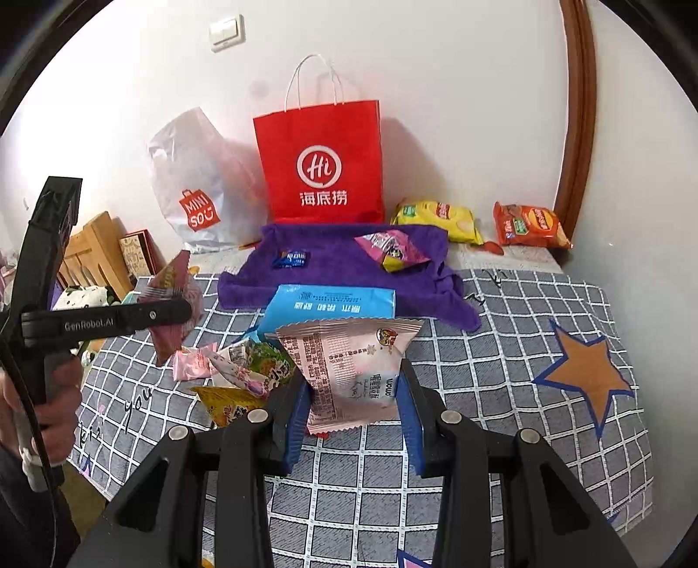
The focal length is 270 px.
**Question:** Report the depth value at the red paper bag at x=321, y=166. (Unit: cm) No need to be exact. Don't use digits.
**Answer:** Forty-six centimetres.

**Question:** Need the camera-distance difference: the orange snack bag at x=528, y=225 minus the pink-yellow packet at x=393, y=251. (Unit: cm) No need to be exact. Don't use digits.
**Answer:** Eight centimetres.

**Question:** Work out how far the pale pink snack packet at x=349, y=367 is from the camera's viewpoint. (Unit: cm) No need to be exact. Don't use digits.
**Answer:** Ten centimetres.

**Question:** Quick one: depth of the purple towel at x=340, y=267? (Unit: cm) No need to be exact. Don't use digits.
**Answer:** Forty-seven centimetres.

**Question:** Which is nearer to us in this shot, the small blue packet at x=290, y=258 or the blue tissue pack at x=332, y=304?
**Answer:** The blue tissue pack.

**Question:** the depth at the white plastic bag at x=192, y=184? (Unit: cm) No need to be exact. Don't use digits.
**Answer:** Forty-three centimetres.

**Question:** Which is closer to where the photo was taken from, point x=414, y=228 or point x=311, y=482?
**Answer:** Point x=311, y=482.

